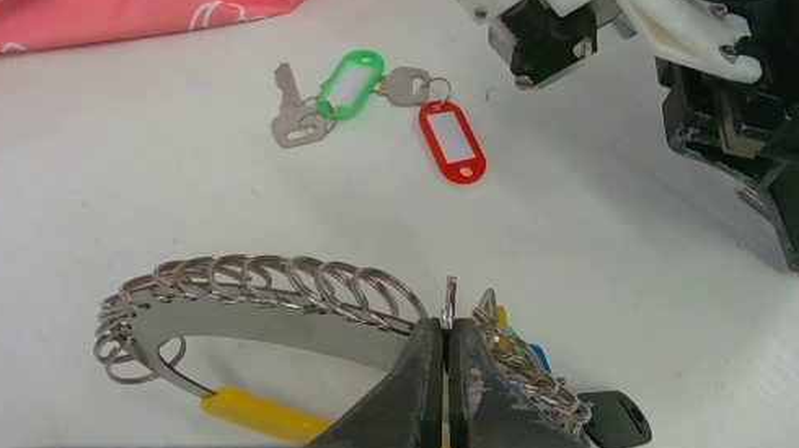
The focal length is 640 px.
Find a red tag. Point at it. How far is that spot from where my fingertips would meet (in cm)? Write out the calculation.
Where the fingertips would meet: pixel (446, 332), depth ≈ 14.9 cm
Red tag: pixel (455, 149), depth ≈ 29.2 cm
Forward = object depth − fingertip depth = 29.2 − 14.9 = 14.3 cm
Right of the fingertips ≈ 0.2 cm
Down from the fingertips ≈ -6.5 cm
Straight-line distance = √(forward² + right² + down²) = √(14.3² + 0.2² + (-6.5)²) = 15.7 cm
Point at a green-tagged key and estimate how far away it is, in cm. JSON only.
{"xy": [357, 72], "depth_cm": 31.2}
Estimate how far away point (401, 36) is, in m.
0.330
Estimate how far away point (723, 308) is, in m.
0.262
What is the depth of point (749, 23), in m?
0.177
